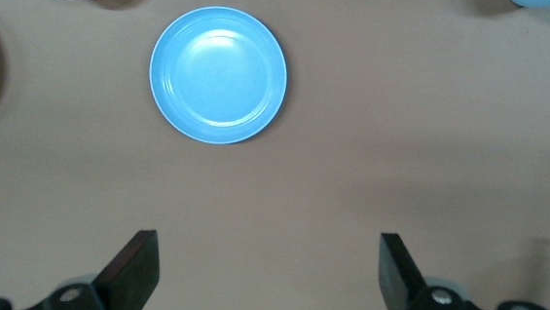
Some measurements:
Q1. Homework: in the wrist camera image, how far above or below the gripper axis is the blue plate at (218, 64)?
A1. 73 mm up in the wrist view.

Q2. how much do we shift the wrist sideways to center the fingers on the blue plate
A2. Just about 103 mm to the left.

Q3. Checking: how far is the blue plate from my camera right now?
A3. I'd estimate 563 mm.

